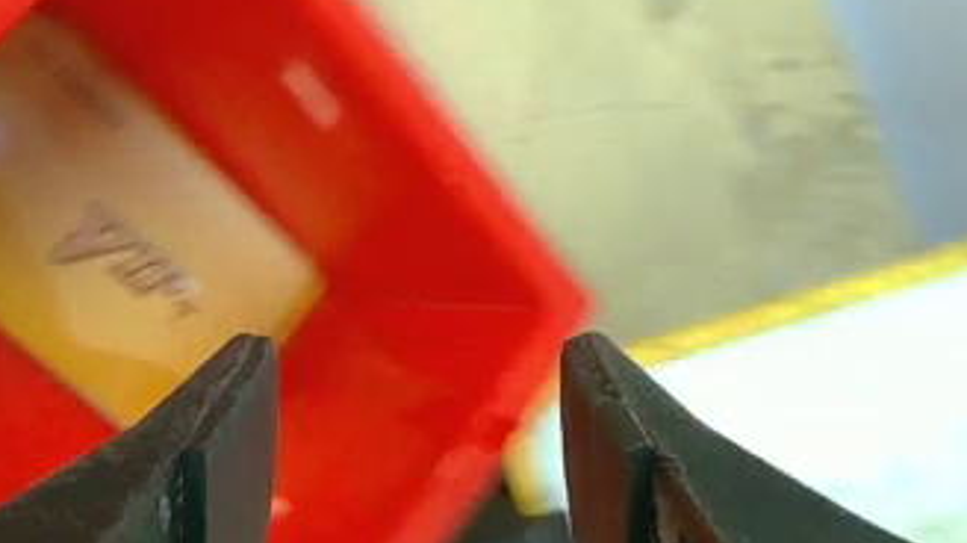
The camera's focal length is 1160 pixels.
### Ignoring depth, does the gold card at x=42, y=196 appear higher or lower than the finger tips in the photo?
The gold card at x=42, y=196 is higher in the photo.

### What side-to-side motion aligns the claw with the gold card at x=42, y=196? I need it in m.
Should be 0.075 m left.

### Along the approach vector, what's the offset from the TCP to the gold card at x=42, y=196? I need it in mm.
Roughly 69 mm ahead of the tips.

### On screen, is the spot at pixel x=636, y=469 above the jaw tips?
No.

